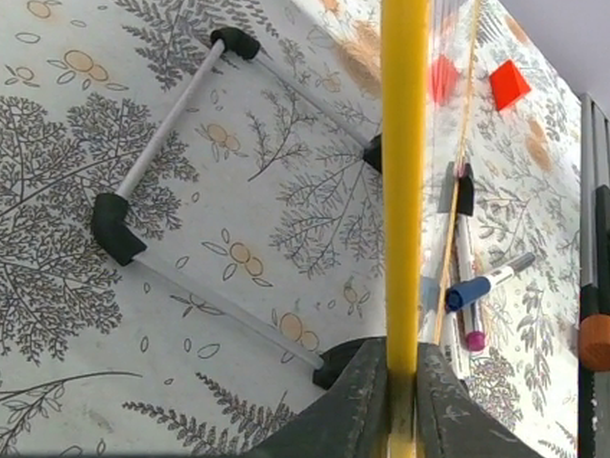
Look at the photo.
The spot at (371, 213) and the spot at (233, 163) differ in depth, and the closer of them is the spot at (233, 163).
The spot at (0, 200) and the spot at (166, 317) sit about 6.2 cm from each other.
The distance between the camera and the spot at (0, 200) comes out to 21.1 cm.
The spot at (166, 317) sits 22.4 cm from the camera.
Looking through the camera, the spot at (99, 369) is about 20.0 cm away.
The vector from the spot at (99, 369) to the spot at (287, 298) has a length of 8.5 cm.
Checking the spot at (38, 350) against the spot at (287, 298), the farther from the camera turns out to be the spot at (287, 298).
